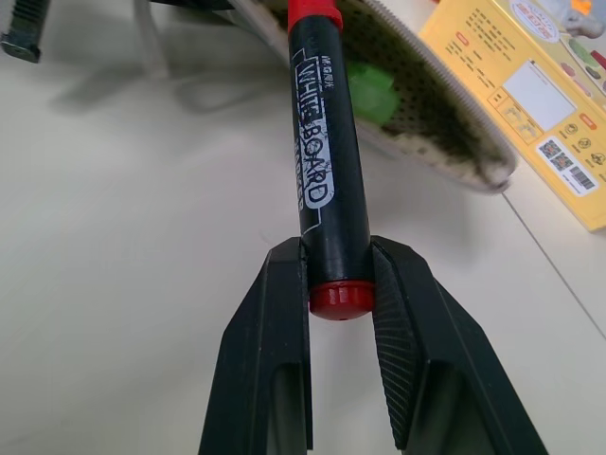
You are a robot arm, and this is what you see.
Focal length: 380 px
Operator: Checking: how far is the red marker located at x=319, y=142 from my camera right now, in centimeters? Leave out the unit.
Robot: 10.2
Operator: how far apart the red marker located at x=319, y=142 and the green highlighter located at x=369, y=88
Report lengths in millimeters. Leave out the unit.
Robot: 84
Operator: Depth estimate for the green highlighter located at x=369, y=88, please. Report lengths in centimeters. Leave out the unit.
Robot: 17.0
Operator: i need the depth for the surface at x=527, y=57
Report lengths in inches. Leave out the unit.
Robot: 10.4
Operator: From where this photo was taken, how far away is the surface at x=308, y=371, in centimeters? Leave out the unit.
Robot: 6.0
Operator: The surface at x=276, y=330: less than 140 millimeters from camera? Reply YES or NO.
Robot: YES
